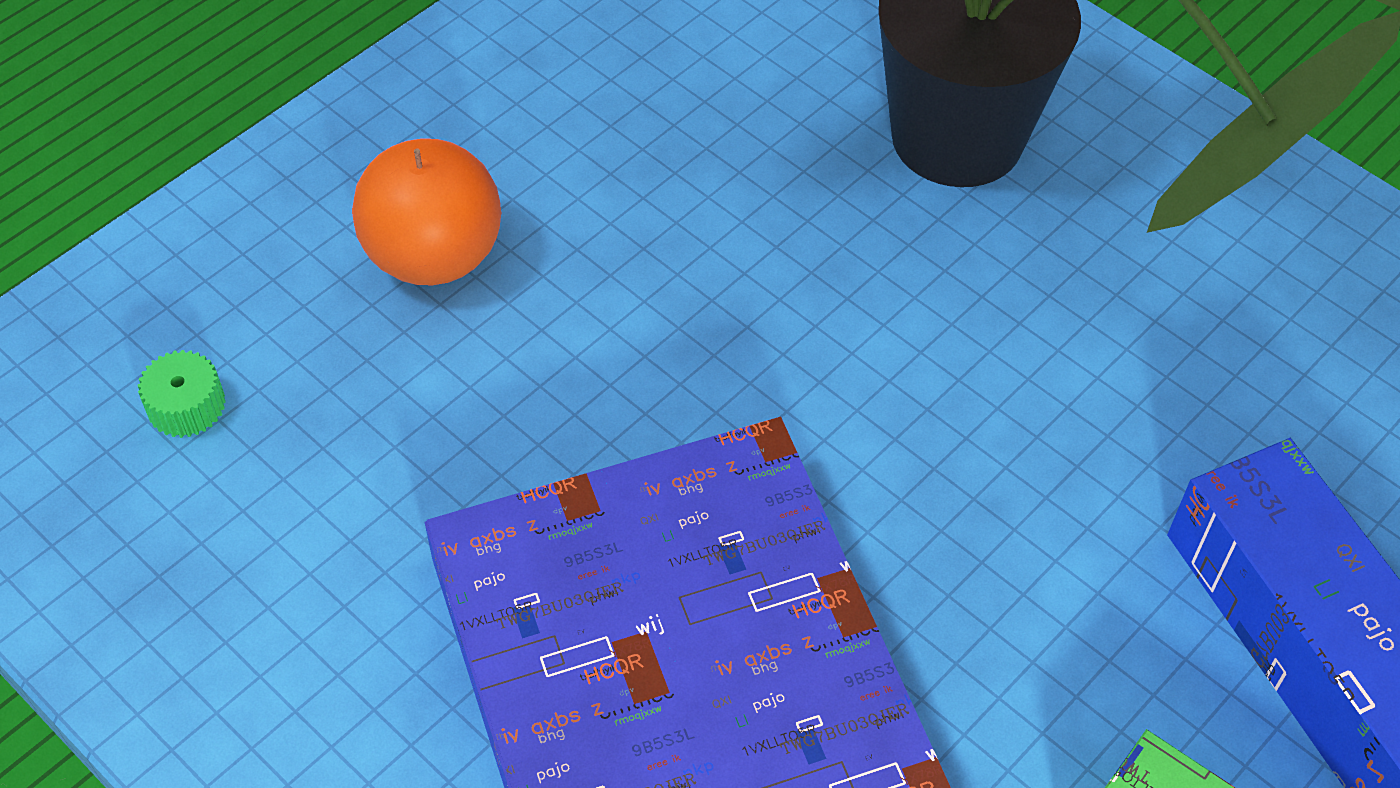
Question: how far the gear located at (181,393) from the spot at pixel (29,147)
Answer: 122.4 centimeters

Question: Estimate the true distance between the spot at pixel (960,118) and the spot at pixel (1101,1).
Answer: 127.8 centimeters

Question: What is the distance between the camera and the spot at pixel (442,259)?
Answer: 82.2 centimeters

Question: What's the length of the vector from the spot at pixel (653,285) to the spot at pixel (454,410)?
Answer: 11.0 centimeters

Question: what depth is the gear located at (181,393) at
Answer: 80.1 centimeters

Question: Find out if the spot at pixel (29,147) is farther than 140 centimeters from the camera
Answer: yes

